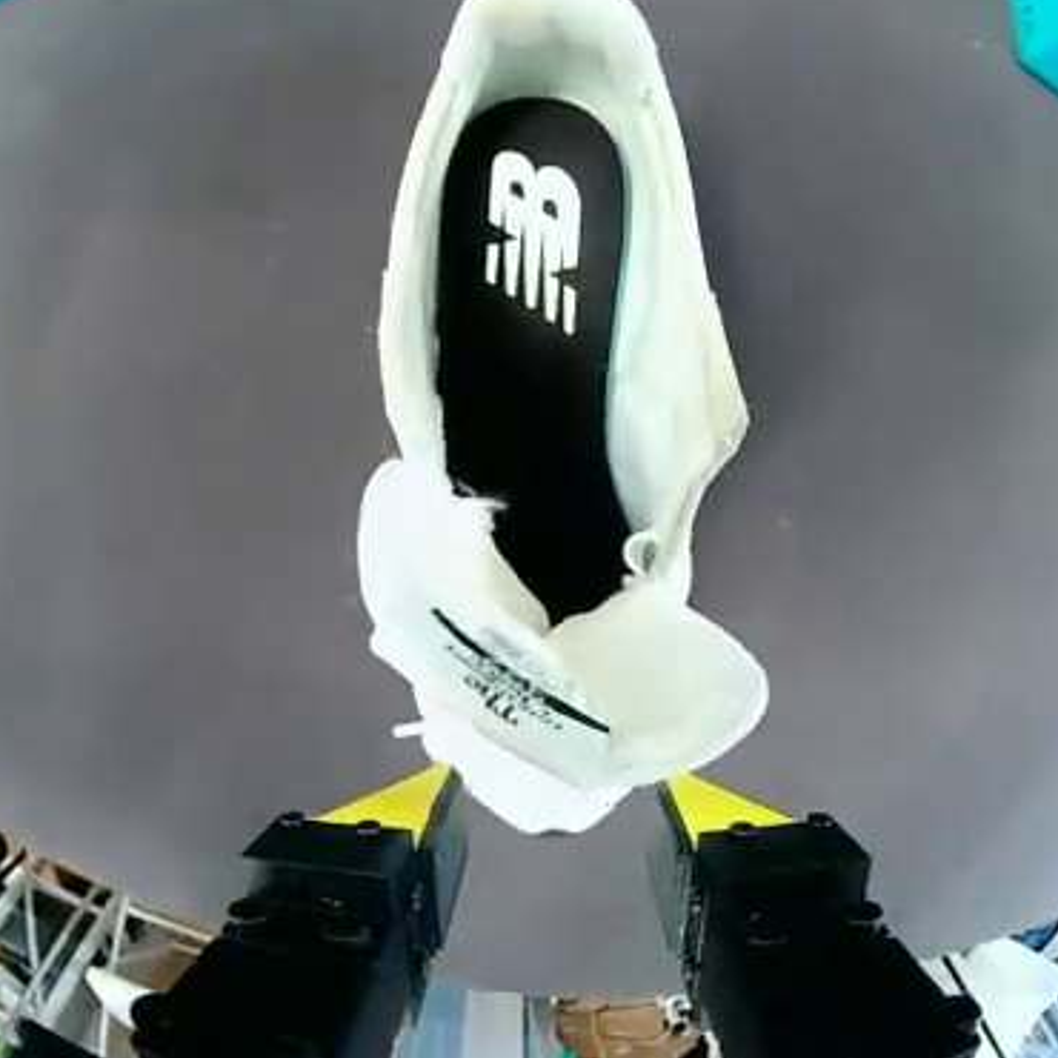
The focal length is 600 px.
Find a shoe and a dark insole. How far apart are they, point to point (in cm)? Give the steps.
Shoe: at (564, 404), depth ≈ 19.3 cm
Dark insole: at (533, 190), depth ≈ 16.7 cm
Gap across the image ≈ 6.7 cm
Depth gap = 19.3 - 16.7 = 2.6 cm
Straight-line distance = √(gap across the image² + depth gap²) = √(6.7² + 2.6²) = 7.2 cm
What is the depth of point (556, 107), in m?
0.154
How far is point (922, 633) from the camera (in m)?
0.266
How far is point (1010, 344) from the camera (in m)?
0.224
